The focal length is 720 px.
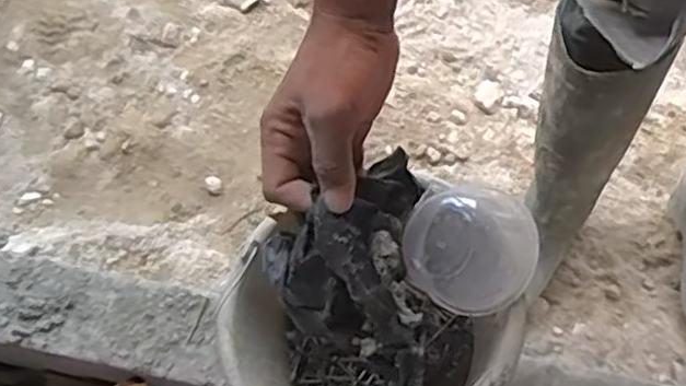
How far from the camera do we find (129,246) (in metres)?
1.05

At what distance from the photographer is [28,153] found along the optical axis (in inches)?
45.47

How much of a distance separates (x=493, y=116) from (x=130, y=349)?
2.246 feet

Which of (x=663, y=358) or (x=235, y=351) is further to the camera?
(x=663, y=358)

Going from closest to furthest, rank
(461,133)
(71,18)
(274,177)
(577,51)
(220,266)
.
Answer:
(274,177) → (577,51) → (220,266) → (461,133) → (71,18)

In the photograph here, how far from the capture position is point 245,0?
1.28 m

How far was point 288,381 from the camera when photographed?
25.19 inches

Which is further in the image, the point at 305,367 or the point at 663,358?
the point at 663,358

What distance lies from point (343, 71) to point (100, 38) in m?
0.94

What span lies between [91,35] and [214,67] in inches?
8.82

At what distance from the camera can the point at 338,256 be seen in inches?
18.14

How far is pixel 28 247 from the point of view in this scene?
104.4 cm

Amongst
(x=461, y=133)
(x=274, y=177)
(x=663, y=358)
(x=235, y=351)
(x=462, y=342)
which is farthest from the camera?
(x=461, y=133)

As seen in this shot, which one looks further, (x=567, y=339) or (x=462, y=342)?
(x=567, y=339)

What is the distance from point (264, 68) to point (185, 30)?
0.15 metres

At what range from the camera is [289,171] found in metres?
0.47

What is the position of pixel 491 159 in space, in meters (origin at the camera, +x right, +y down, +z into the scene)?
(0.231, -0.051, 1.111)

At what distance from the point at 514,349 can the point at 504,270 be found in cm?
6.1

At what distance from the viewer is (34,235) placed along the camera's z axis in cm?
105.9

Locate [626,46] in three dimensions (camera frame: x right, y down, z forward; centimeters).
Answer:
(25.7, -13.1, 65.5)

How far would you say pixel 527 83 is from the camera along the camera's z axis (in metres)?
1.18

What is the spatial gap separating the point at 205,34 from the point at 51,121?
28.8 centimetres

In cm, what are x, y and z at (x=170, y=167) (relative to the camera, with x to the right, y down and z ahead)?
(-26.7, -3.6, 113.5)
